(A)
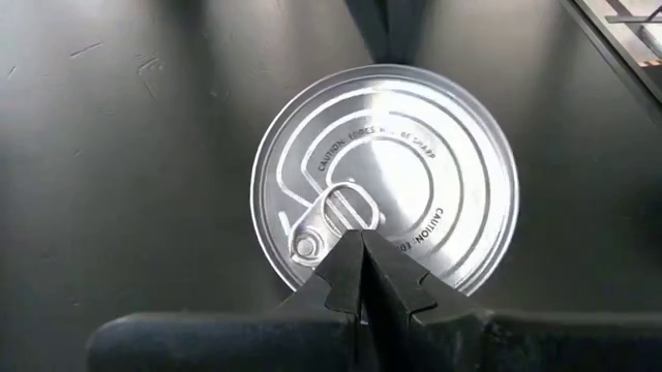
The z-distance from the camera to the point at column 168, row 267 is 4.7 inches.
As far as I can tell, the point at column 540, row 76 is 6.8 inches from the camera.
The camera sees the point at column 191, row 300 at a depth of 4.5 inches.
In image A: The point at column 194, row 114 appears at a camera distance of 6.0 inches.
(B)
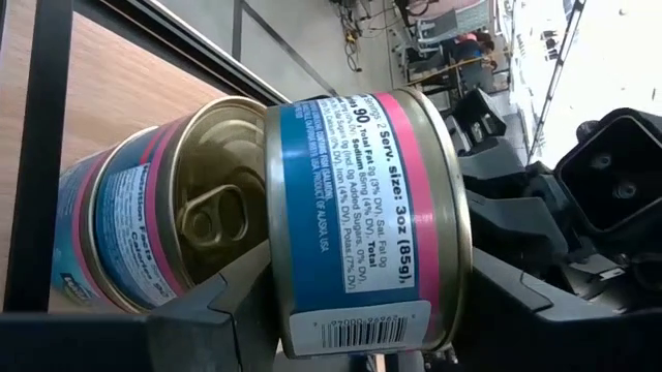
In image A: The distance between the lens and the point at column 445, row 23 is 7.4 inches.
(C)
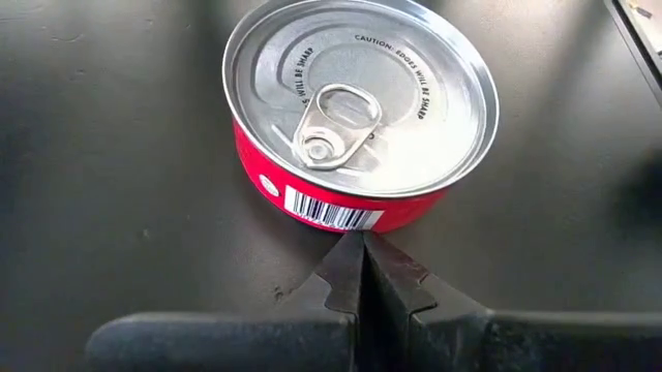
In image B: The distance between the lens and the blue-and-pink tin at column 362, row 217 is 2.9 inches.
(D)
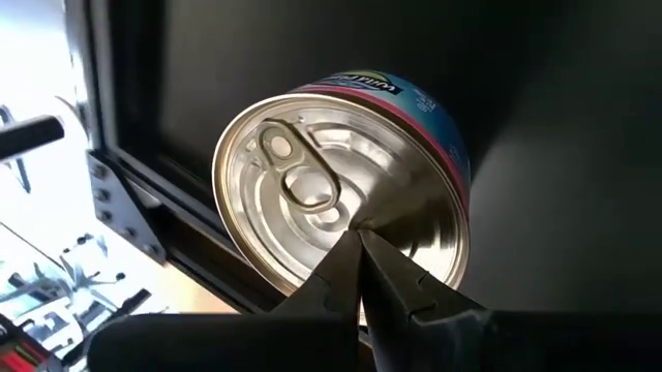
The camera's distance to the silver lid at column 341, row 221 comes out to 4.4 inches.
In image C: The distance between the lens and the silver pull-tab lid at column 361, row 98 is 4.1 inches.
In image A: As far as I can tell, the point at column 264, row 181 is 5.0 inches from the camera.
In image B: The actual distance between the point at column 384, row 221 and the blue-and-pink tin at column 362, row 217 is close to 0.2 inches.
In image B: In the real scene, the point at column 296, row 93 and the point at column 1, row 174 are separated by 100.0 inches, point to point.
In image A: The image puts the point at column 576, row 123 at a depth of 6.2 inches.
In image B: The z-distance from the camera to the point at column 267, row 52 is 89.4 inches.
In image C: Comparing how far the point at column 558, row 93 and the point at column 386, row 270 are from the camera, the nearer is the point at column 386, row 270.
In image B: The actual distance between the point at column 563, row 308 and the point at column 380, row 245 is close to 1.4 inches.
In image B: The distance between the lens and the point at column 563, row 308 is 2.4 inches.
